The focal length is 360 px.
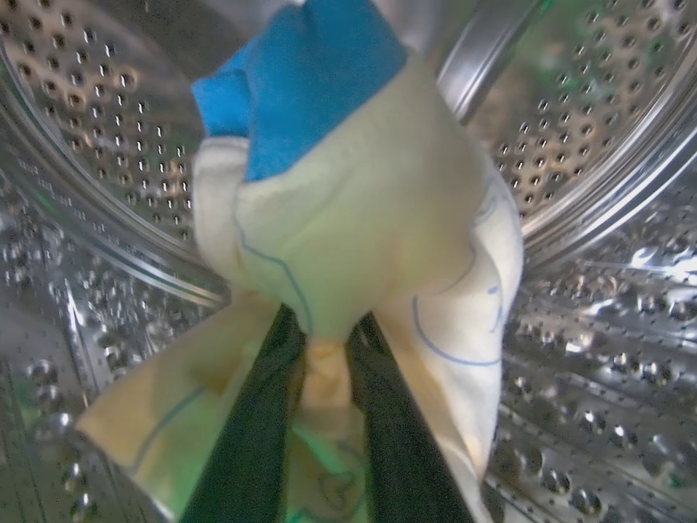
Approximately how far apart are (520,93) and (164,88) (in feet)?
0.817

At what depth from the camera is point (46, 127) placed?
0.237 m

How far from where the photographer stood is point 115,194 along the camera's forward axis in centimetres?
25.7

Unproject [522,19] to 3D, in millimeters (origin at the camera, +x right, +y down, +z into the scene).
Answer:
(110, -152, 222)

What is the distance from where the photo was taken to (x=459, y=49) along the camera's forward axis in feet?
0.759

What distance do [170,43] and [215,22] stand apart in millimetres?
38

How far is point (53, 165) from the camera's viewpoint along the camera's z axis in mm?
239

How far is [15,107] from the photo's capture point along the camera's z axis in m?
0.226

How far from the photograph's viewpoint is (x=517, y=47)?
233mm

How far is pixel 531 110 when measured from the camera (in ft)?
0.829

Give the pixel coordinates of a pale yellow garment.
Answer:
[358, 217]

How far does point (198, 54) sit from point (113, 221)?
0.139 m

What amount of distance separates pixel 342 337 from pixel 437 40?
8.79 inches

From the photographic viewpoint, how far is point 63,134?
243mm

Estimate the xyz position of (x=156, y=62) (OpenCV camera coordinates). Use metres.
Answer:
(-0.134, -0.139, 0.234)
